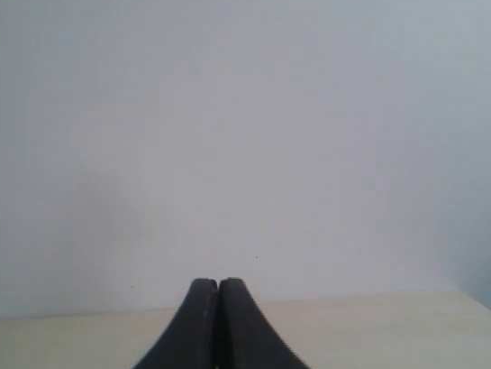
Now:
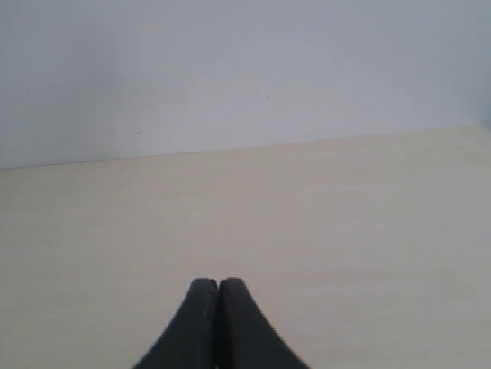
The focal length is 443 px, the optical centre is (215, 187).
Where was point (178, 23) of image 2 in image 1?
[177, 191]
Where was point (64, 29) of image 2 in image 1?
[73, 194]
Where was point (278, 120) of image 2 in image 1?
[268, 279]
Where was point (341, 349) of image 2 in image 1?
out of view
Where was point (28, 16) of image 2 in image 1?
[42, 183]
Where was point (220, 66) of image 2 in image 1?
[213, 228]
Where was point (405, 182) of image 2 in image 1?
[394, 350]
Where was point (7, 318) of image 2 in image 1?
out of view
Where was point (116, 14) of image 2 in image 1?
[122, 183]
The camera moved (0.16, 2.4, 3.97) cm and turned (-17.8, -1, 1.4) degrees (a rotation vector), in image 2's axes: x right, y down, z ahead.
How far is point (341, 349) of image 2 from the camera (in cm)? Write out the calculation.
In image 1: out of view, so can't triangulate
Depth by eye ~ 35.5 cm
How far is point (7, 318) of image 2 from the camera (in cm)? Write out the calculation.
In image 1: out of view, so can't triangulate
Depth by eye ~ 42.2 cm
